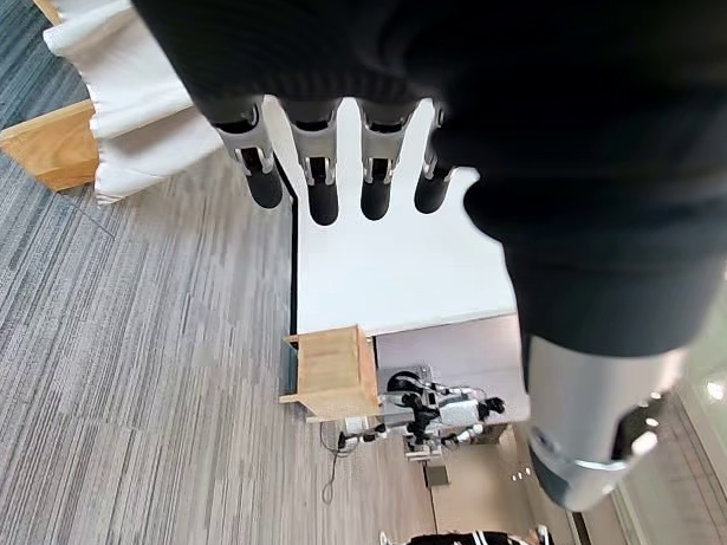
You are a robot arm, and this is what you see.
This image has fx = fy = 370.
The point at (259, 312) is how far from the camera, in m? about 1.648 metres
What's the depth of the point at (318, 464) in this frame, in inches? about 78.8 inches
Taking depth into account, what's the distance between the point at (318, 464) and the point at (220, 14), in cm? about 224.0 centimetres
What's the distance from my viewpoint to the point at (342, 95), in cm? about 7.9 centimetres
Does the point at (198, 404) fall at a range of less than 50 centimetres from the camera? no
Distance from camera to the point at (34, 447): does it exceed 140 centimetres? no
